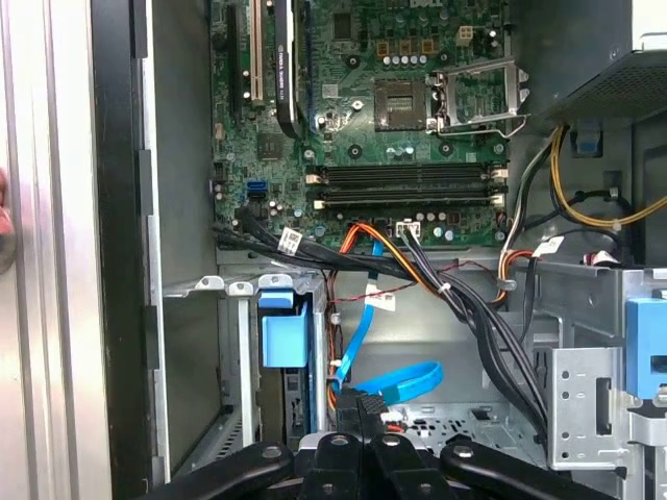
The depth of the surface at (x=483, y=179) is 0.333 metres.
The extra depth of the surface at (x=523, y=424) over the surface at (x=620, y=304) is 0.124 metres.
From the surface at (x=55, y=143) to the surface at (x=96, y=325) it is 0.173 metres.
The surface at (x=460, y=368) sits 0.364 metres from the camera.
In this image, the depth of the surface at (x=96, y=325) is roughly 0.381 metres.
